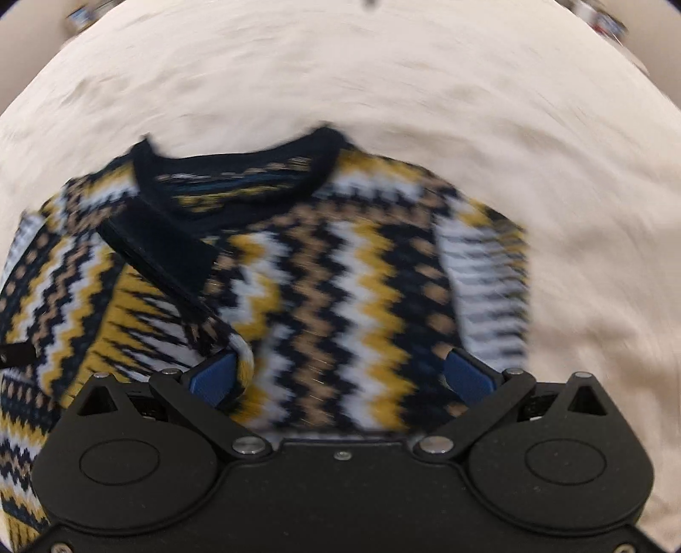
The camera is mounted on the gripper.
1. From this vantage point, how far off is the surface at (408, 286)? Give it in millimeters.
183 mm
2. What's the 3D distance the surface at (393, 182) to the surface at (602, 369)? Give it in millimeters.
208 mm
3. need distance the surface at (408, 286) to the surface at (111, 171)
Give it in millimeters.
280 mm
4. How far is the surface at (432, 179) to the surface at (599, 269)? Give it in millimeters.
156 mm
